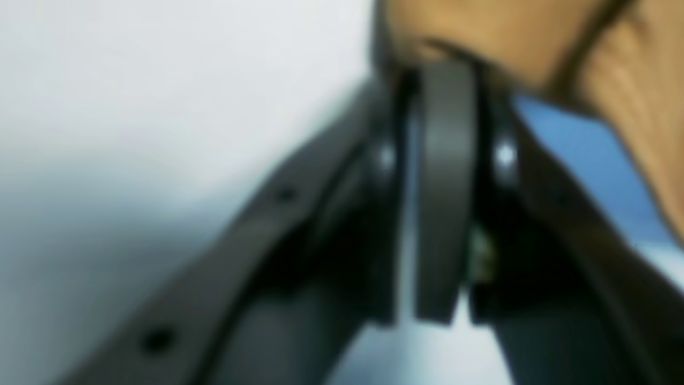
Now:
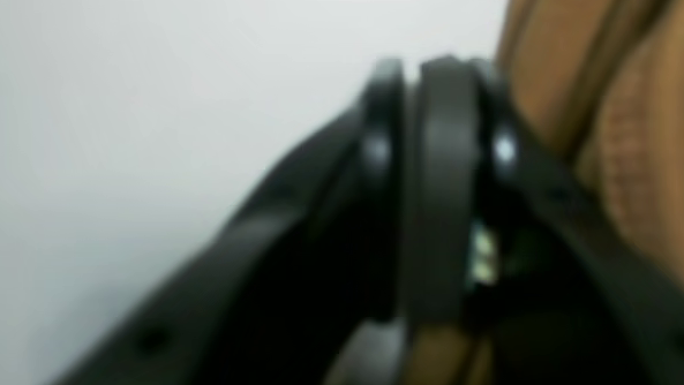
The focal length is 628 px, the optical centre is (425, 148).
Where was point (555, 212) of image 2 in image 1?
on the gripper
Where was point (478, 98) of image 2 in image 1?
on the gripper
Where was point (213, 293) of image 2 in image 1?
on the gripper
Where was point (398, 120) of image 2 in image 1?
on the gripper
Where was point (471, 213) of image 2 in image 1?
on the gripper
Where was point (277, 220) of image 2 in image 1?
on the gripper
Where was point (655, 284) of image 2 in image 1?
on the gripper
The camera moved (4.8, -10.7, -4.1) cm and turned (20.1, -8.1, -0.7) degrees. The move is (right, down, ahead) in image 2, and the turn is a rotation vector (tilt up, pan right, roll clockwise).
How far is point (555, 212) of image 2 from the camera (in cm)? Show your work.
Match in image 1: it moves with the camera, so can't triangulate
Depth ≈ 8.5 cm
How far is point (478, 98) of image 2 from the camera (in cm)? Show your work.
Match in image 1: it moves with the camera, so can't triangulate
Depth ≈ 10.2 cm
